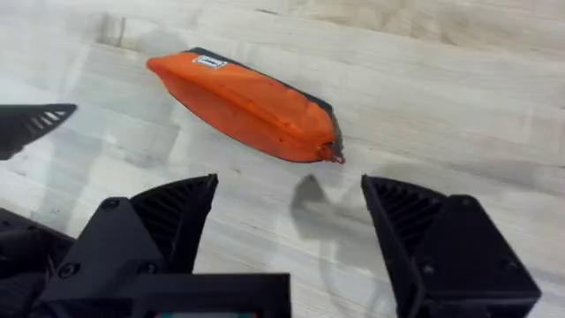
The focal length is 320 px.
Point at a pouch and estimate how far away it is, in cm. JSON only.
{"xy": [248, 105], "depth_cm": 32.9}
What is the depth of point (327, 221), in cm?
39.4
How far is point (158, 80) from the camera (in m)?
0.46
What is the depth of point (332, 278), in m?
0.39
